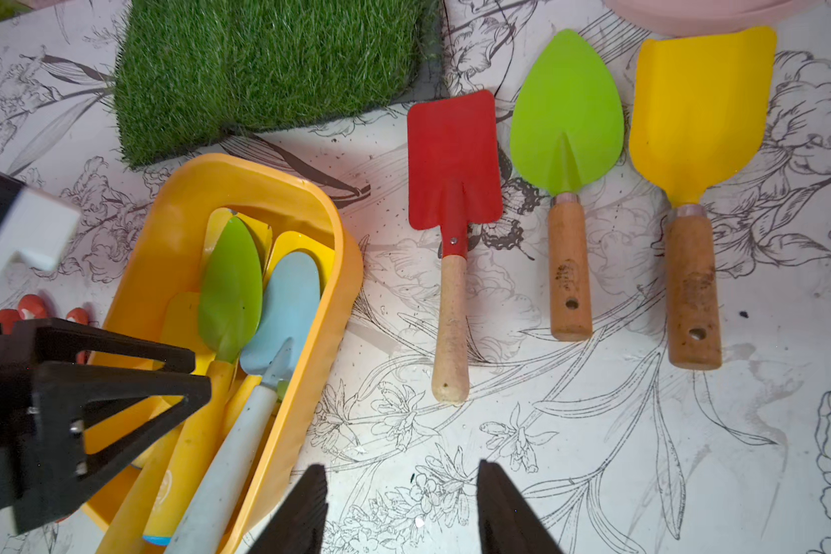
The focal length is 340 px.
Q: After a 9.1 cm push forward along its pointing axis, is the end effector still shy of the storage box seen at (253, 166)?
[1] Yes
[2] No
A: 1
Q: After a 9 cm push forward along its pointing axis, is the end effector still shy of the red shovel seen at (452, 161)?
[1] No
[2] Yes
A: 2
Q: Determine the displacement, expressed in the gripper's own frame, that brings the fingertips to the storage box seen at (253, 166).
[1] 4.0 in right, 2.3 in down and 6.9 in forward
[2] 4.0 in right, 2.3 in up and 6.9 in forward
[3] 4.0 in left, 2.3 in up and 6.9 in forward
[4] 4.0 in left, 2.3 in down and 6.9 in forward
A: 3
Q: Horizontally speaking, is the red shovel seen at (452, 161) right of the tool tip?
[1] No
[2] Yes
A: 2
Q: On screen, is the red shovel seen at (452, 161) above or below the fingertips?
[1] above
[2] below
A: 1
